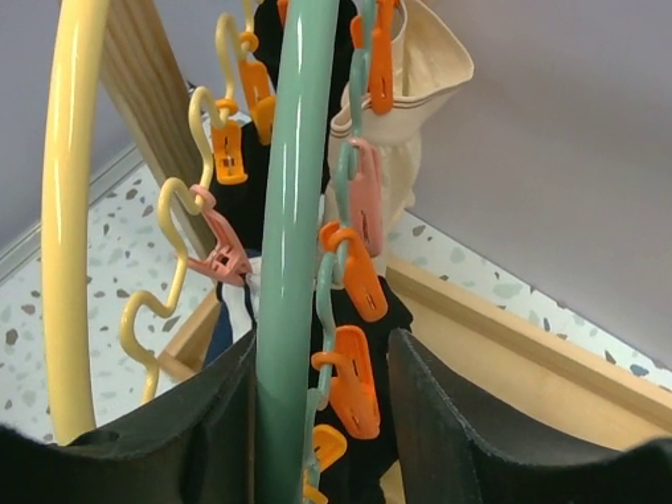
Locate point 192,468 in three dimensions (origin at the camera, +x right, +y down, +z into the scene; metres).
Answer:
(-0.018, 0.027, 0.063)

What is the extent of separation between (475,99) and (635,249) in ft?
0.64

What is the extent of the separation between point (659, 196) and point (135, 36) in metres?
0.40

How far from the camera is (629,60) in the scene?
357mm

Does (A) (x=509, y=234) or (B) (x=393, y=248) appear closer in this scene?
(A) (x=509, y=234)

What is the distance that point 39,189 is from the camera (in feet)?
2.38

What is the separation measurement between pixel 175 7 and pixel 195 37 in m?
0.04

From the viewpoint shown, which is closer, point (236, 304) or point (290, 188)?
point (290, 188)

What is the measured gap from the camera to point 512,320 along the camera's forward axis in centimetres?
53.6

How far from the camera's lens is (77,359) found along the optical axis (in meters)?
0.13

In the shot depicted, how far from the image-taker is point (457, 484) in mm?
64

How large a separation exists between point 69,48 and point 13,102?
62.2cm

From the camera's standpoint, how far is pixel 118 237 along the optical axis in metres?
0.68

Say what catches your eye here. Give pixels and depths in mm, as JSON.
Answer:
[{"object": "orange clip", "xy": [352, 378], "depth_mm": 204}]

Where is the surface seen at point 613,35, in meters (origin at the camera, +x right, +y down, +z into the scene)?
(0.186, -0.145, 0.353)

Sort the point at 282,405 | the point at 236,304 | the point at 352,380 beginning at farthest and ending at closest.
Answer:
1. the point at 236,304
2. the point at 352,380
3. the point at 282,405

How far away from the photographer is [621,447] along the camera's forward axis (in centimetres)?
50.3

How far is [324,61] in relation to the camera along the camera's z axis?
0.370ft
